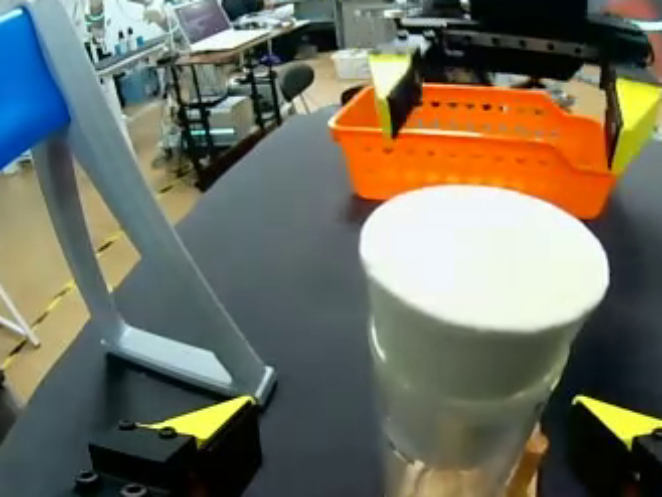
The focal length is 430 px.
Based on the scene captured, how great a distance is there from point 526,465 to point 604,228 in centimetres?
30.1

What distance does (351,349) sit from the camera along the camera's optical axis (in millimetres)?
302

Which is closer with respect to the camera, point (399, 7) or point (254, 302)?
point (254, 302)

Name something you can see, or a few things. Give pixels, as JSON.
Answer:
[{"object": "test tube", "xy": [451, 495]}]

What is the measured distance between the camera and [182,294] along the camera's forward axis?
0.229 m

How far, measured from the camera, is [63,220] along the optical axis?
0.241 meters

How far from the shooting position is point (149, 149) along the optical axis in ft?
9.761

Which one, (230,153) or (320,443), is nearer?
(320,443)

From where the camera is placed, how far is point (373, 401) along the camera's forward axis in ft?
0.868

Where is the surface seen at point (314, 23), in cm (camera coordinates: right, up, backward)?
(-28.9, 267.5, -461.7)

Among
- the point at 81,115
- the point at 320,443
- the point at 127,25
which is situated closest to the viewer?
the point at 81,115

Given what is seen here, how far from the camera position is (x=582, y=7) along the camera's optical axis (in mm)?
165

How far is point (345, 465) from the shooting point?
0.756 feet

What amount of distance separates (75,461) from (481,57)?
1.256 feet

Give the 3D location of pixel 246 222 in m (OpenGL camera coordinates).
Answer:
(-0.092, 0.028, -0.459)

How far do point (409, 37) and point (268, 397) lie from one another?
24.1 centimetres

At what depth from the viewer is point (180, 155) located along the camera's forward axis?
2737 mm

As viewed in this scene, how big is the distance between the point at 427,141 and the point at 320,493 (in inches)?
11.89
